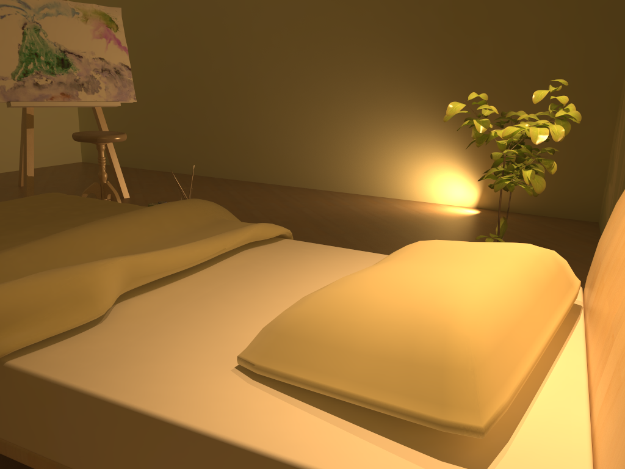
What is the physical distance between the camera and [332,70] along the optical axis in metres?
4.62

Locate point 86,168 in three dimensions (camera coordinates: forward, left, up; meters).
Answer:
(5.63, 2.35, 0.68)

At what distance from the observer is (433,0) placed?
4157 mm

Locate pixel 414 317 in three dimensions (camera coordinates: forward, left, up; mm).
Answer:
(904, -170, -139)

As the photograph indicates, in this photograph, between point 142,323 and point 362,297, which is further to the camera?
point 142,323

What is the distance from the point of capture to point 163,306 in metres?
1.29

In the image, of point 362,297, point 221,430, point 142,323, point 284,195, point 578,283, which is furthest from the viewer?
point 284,195

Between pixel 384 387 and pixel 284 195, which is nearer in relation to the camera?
pixel 384 387

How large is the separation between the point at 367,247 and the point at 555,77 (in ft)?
6.64

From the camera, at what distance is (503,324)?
920 mm

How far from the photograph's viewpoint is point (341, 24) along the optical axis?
4495 millimetres

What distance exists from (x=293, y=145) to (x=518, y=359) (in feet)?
13.7

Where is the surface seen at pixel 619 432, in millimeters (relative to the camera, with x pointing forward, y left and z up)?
(710, -402, -259)

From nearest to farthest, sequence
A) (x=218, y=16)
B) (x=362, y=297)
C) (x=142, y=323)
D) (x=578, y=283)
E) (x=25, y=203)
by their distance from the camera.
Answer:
(x=362, y=297) → (x=142, y=323) → (x=578, y=283) → (x=25, y=203) → (x=218, y=16)

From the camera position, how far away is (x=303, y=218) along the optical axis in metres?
3.82

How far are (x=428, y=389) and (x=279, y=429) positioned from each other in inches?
9.4

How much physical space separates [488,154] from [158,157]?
3286mm

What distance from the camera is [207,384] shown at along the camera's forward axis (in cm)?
97

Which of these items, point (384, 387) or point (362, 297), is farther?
point (362, 297)

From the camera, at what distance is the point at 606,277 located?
3.85ft

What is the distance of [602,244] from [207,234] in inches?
45.8

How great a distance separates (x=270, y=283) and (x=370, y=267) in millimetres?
379

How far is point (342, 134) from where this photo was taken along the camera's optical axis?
4.71 metres
